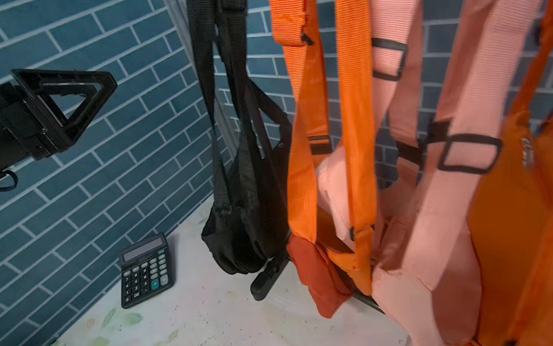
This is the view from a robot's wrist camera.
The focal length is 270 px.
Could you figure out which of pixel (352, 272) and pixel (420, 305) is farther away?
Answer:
Pixel (352, 272)
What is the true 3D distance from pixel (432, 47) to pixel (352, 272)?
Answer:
12.8 inches
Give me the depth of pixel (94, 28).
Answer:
23.5 inches
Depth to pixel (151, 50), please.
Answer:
27.0 inches
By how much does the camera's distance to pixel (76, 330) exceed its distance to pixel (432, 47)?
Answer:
6.3 inches
